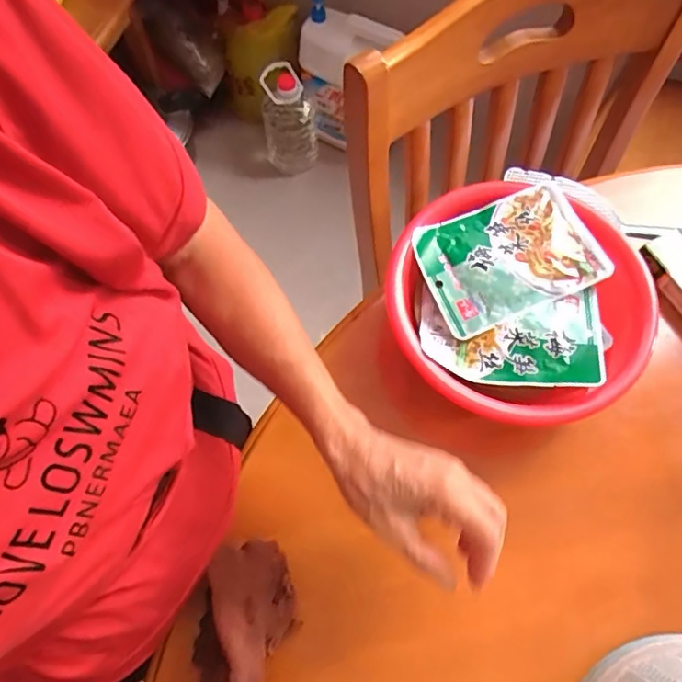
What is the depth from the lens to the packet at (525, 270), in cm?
50.5
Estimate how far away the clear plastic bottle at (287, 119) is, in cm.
143.6
